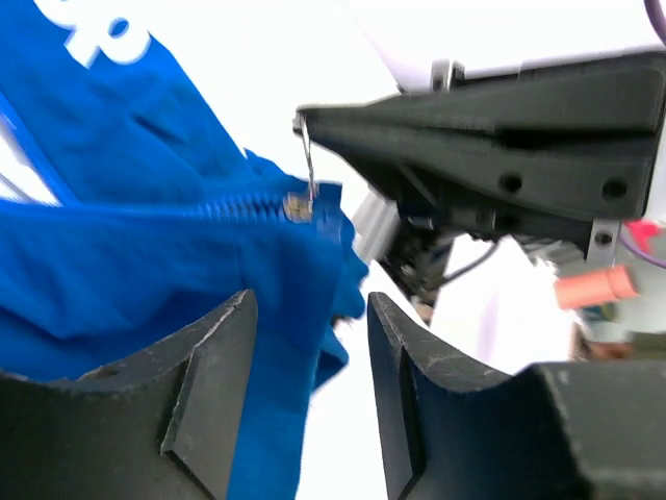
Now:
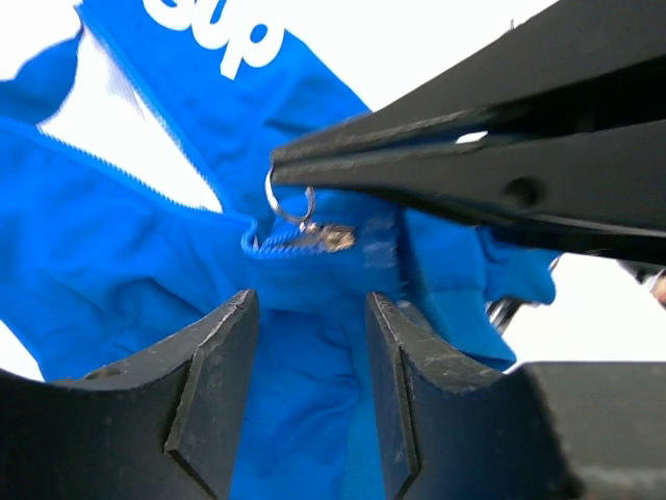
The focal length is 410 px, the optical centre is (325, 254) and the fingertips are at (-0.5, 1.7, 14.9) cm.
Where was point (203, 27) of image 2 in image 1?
[50, 2]
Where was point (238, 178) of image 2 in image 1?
[90, 178]
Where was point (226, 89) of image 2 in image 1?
[77, 75]
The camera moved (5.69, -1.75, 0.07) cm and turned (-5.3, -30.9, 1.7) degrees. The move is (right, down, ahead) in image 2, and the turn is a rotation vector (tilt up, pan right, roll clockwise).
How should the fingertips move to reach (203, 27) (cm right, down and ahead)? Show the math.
In image 1: (50, 2)
Lens distortion: small
Corrected for the turn = (50, 2) rotated by (5.3, 30.9, -1.7) degrees = (291, 3)
Parallax in x = 291 - 203 = 88 px
Pixels from centre = 291 - 325 = -34 px
Depth = (focal length · move right - pixels from centre · move ahead) / parallax = (410 · 5.69 - (-34) · 0.07) / 88 = (2332.9 - (-2.38)) / 88 = 2335.28 / 88 = 26.5 cm
Right of the camera ≈ -8.0 cm
Down from the camera ≈ -14.8 cm
Offset = (right, down, depth) - fingertips = (-8.0, -14.8, 26.5) - (-0.5, 1.7, 14.9) = (-7.5, -16.5, 11.6) cm
If I closed now, would that point be between the fingertips? no
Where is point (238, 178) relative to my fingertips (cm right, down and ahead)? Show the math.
In image 1: (90, 178)
Lens distortion: small
Corrected for the turn = (90, 178) rotated by (5.3, 30.9, -1.7) degrees = (329, 153)
Parallax in x = 329 - 238 = 91 px
Pixels from centre = 329 - 325 = 4 px
Depth = (focal length · move right - pixels from centre · move ahead) / parallax = (410 · 5.69 - 4 · 0.07) / 91 = (2332.9 - 0.28) / 91 = 2332.62 / 91 = 25.6 cm
Right of the camera = (x - centre x) · depth / focal length = (238 - 325) · 25.6 / 410 = -5.4 cm
Down from the camera = (y - centre y) · depth / focal length = (178 - 254) · 25.6 / 410 = -4.7 cm
Offset = (right, down, depth) - fingertips = (-5.4, -4.7, 25.6) - (-0.5, 1.7, 14.9) = (-4.9, -6.4, 10.7) cm
If I closed now, would that point be between the fingertips? no
